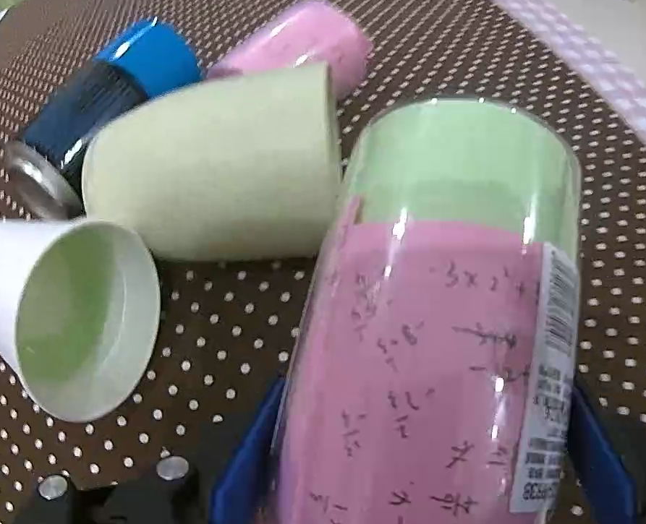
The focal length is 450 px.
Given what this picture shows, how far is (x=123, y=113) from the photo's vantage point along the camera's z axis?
19.4 cm

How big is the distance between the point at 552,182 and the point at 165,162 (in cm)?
12.2

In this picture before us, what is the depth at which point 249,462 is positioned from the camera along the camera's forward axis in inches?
3.43

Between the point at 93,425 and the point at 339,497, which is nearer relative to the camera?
the point at 339,497

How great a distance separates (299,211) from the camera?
0.147m

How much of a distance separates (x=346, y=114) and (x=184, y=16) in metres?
0.224

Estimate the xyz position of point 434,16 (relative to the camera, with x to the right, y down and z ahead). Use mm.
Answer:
(84, -208, 326)

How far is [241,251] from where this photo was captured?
0.538 ft

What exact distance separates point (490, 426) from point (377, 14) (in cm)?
34.8

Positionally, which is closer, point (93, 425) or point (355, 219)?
point (355, 219)

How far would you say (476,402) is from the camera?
7.5 centimetres

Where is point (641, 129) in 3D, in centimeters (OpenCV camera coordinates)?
(21.6, -9.6, 24.1)

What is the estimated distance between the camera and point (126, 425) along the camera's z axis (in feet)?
0.526

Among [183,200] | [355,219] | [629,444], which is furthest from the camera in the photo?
[183,200]

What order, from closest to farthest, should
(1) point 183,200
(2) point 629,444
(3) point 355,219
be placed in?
(2) point 629,444
(3) point 355,219
(1) point 183,200

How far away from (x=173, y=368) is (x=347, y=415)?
115mm

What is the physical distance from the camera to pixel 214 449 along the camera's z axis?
0.087 metres

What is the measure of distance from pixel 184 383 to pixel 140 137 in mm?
95

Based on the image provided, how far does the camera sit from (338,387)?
0.279ft

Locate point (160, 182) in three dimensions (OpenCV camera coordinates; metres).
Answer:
(-0.057, -0.027, 0.146)

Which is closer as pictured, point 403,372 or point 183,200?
point 403,372

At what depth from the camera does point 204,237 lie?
15.6cm

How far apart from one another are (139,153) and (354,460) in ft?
0.410
